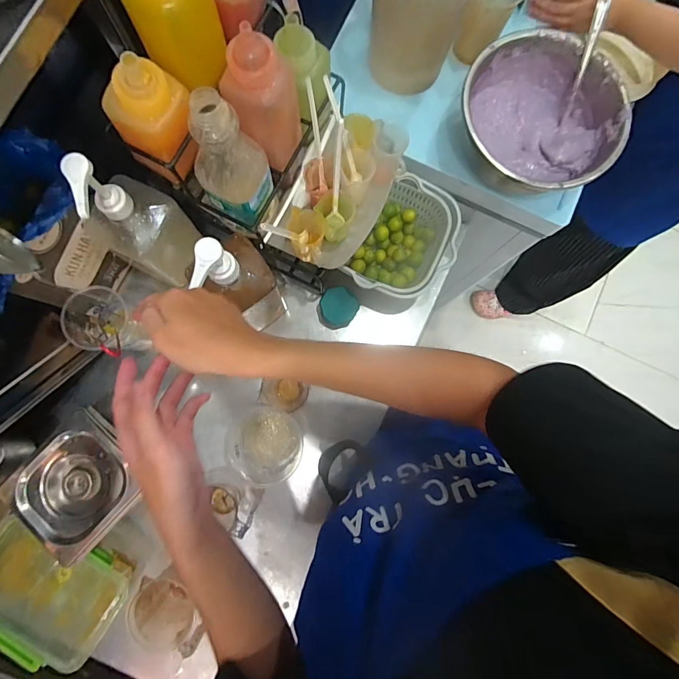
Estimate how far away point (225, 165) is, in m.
0.471
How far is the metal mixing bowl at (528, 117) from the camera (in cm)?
67.5
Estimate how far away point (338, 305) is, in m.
0.687
